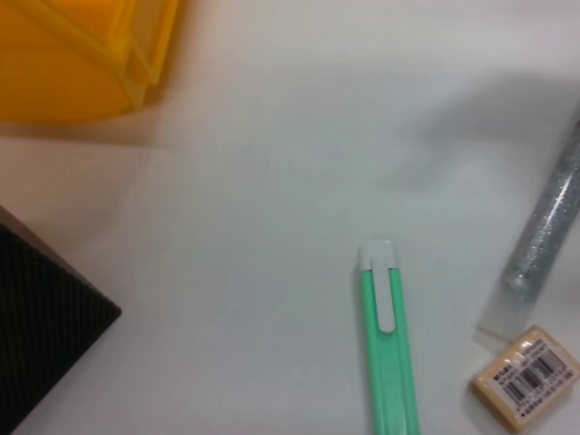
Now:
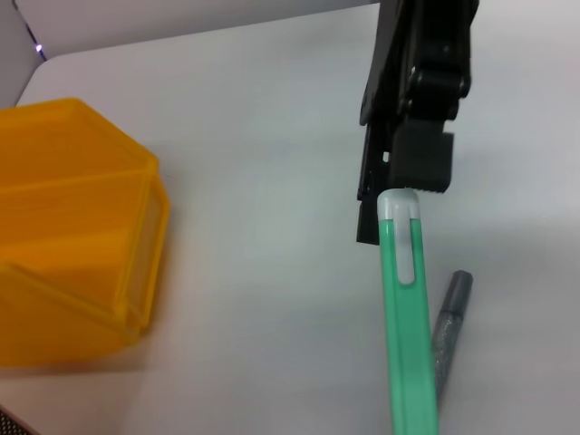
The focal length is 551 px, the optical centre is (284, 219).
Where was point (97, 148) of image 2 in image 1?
out of view
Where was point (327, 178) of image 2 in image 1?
out of view
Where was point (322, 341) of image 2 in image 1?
[391, 141]
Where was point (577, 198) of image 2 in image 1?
out of view
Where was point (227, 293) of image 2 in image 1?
[268, 63]
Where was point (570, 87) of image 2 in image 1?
out of view
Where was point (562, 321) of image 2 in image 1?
out of view
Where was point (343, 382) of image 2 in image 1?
[415, 197]
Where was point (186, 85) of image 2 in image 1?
out of view
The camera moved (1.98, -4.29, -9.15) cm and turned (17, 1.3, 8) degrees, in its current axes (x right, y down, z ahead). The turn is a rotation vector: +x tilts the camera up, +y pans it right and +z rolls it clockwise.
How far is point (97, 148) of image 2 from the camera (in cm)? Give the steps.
In image 1: out of view, so can't triangulate
Depth by eye ~ 38.1 cm
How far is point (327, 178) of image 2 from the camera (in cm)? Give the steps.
In image 1: out of view, so can't triangulate
Depth by eye ~ 44.2 cm
